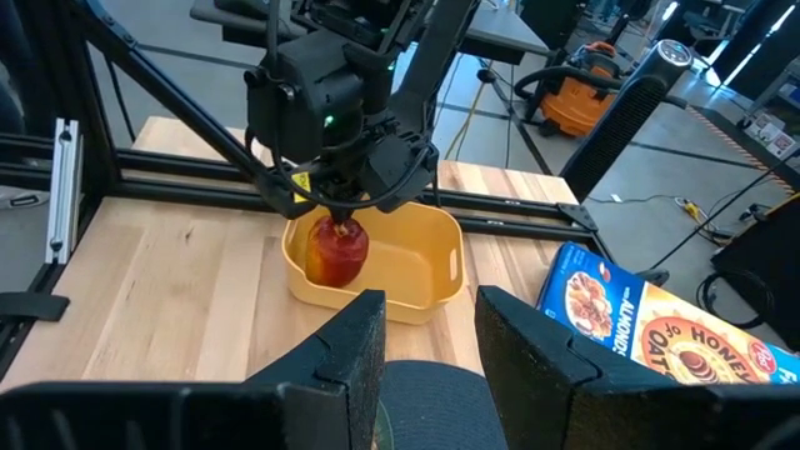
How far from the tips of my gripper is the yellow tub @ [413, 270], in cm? 43.5 centimeters
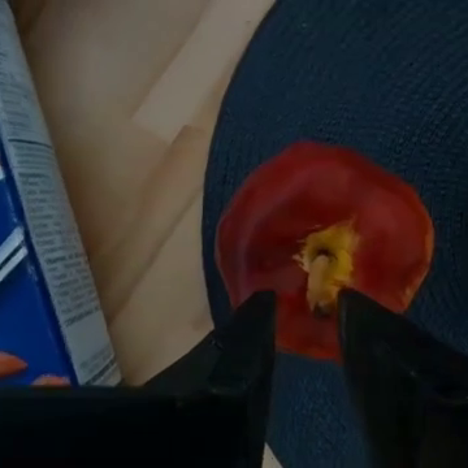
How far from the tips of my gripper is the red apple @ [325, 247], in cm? 2.1 centimeters
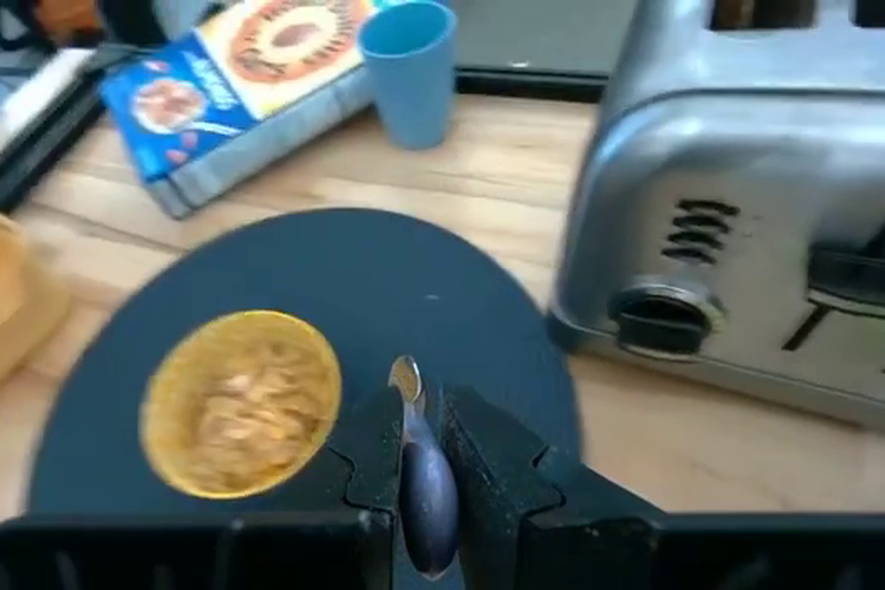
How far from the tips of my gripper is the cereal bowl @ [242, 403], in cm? 23.5 centimeters
